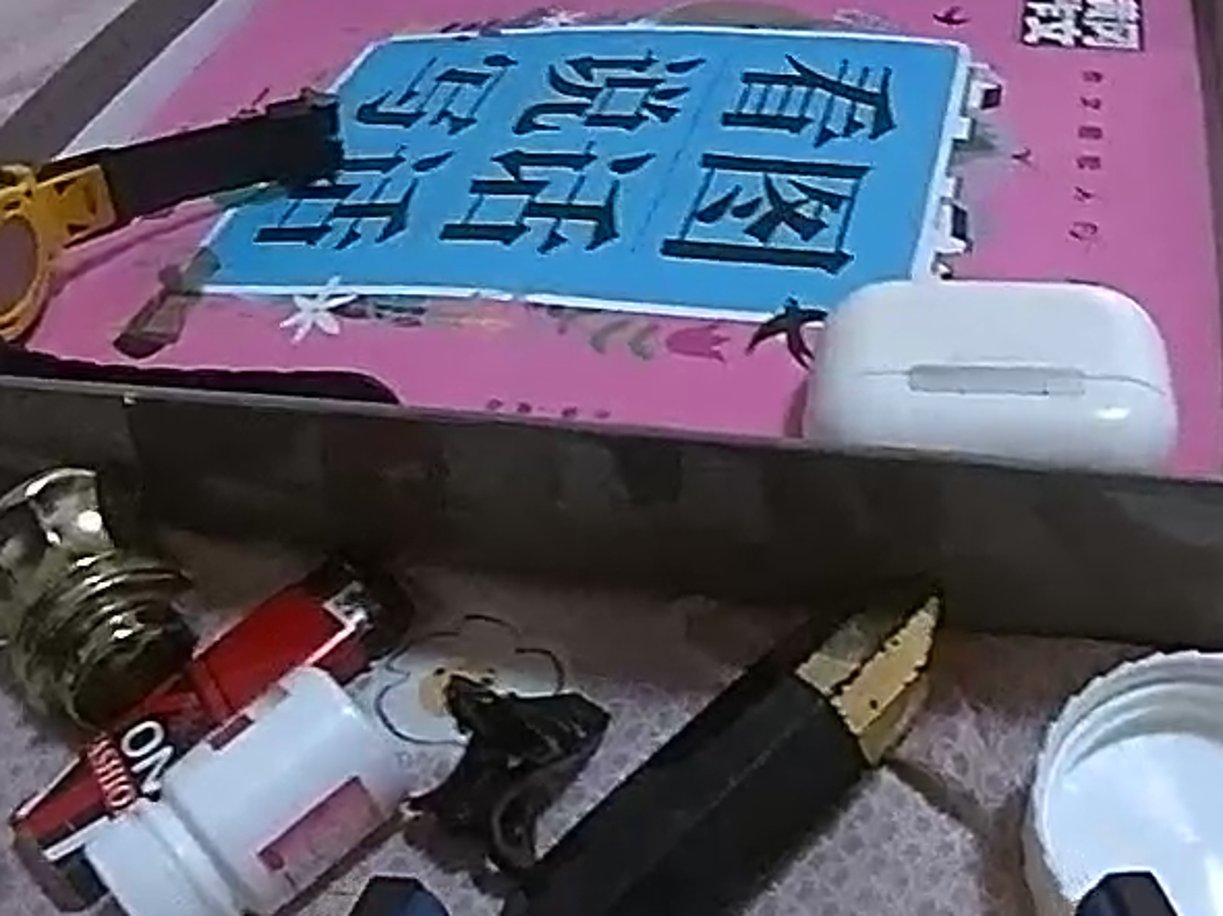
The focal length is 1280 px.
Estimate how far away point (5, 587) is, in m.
0.191
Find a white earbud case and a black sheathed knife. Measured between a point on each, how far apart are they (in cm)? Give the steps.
White earbud case: pixel (993, 367), depth ≈ 19.2 cm
Black sheathed knife: pixel (724, 803), depth ≈ 17.1 cm
Offset across the image ≈ 7.5 cm
Depth offset = 19.2 - 17.1 = 2.1 cm
Distance = √(offset across the image² + depth offset²) = √(7.5² + 2.1²) = 7.8 cm
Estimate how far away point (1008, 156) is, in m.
0.264
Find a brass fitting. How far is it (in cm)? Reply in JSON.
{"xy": [81, 606], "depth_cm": 19.1}
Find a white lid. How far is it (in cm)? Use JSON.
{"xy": [1211, 803], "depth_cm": 17.7}
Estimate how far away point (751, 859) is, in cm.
17.1
